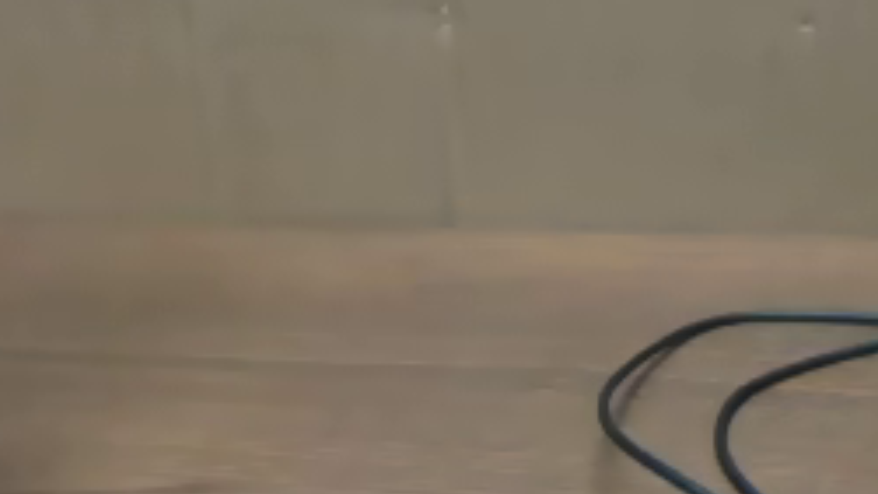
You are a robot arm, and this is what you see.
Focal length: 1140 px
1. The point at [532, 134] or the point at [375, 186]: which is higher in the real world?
the point at [532, 134]
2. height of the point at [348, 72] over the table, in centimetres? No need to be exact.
around 9 cm
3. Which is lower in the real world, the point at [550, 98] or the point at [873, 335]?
the point at [873, 335]
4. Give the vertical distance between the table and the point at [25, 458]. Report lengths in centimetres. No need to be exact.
around 0 cm
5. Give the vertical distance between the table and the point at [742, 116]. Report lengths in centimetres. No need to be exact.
around 6 cm
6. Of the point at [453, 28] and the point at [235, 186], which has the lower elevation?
the point at [235, 186]
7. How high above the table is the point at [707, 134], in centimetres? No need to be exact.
around 5 cm
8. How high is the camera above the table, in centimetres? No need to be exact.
around 26 cm
